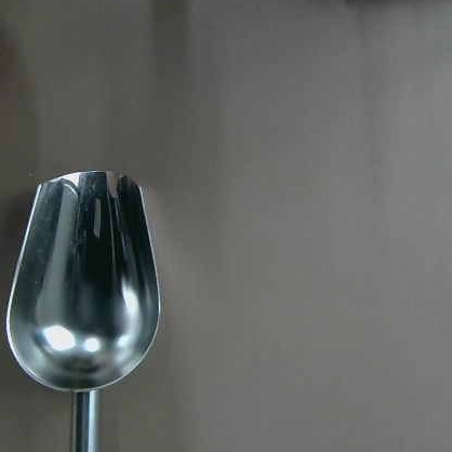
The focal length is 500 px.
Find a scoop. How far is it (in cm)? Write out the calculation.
Position in the image: (84, 304)
Edge pixels: (8, 313), (151, 341)
Span in pixels = √((151 - 8)² + (341 - 313)²) = 146 px
Real span ≈ 9.3 cm
Depth = focal length × real span / span in pixels = 500 × 9.3 / 146 = 31.8 cm
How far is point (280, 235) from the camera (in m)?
0.368
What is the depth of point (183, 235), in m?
0.364
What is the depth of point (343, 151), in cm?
36.9
